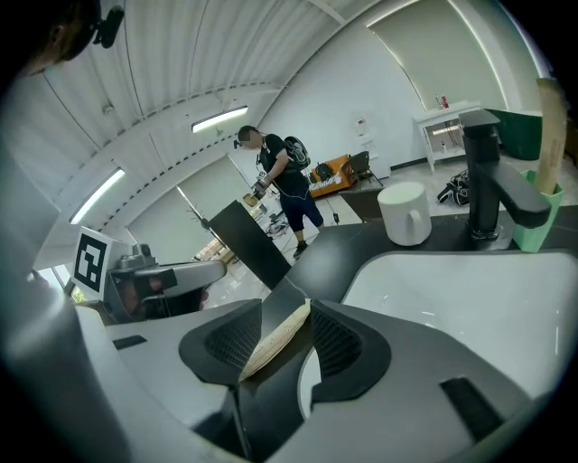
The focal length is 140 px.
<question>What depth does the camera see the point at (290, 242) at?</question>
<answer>It's about 236.0 centimeters away.</answer>
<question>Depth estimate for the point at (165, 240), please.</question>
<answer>Close to 285.5 centimeters.</answer>
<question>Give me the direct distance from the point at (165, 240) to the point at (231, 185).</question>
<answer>About 234.4 centimeters, straight-line.</answer>
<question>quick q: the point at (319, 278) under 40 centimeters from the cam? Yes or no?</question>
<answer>yes</answer>
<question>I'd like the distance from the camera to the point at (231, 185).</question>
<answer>Depth: 371.7 centimeters.</answer>
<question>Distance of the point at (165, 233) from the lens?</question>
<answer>Depth: 285.4 centimeters.</answer>
